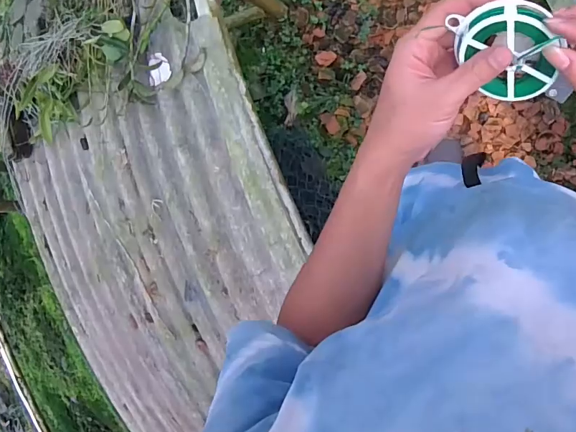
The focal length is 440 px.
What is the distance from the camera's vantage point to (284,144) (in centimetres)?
139.2

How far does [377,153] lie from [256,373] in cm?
19.2

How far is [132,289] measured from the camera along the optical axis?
3.692 ft

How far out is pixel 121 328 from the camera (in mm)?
1171

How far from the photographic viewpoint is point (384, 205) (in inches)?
14.57

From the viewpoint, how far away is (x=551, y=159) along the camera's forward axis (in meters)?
1.186

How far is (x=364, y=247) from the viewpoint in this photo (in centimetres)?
38.1

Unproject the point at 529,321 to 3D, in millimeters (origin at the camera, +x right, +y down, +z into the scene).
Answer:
(136, 66, 225)

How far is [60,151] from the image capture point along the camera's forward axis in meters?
1.185

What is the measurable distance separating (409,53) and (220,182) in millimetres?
702

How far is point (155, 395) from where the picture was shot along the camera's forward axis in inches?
45.68

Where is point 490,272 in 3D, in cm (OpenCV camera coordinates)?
(13.3, 4.0, 27.3)

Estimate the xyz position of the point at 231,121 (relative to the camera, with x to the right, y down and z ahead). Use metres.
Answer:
(-0.127, -0.196, 0.938)

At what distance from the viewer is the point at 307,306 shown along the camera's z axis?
0.418 m
